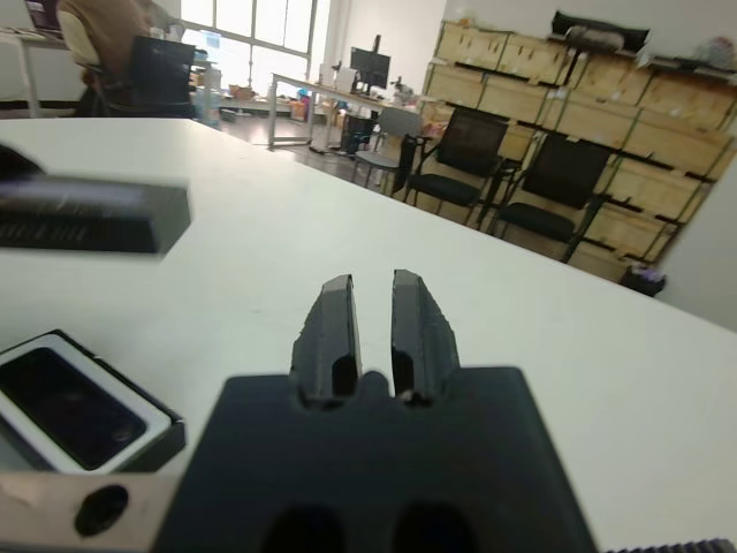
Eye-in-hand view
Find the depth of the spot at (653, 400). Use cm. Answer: 31 centimetres
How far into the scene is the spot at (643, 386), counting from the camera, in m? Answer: 0.33 metres
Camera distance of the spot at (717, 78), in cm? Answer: 212 centimetres
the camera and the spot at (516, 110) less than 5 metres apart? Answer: Yep
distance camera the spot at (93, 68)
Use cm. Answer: 168 centimetres
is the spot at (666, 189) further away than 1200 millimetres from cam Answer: Yep
